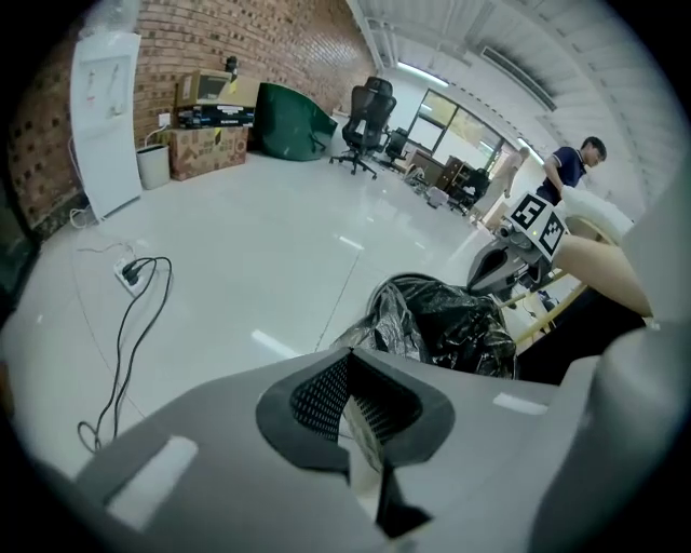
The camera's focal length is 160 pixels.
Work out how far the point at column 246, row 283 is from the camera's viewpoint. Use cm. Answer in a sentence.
The point at column 246, row 283 sits 45.8 cm from the camera.
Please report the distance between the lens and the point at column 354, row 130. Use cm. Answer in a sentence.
Looking through the camera, the point at column 354, row 130 is about 161.8 cm away.
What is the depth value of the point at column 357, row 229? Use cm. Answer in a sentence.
From the lens, the point at column 357, row 229 is about 92.7 cm away.
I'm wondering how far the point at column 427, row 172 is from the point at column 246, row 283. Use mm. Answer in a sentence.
The point at column 246, row 283 and the point at column 427, row 172 sit about 4436 mm from each other.
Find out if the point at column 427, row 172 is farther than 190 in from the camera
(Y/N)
N
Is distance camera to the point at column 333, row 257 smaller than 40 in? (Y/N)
Y
